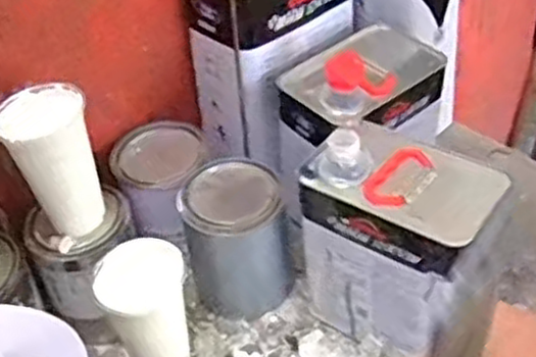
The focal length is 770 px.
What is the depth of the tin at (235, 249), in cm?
80.7
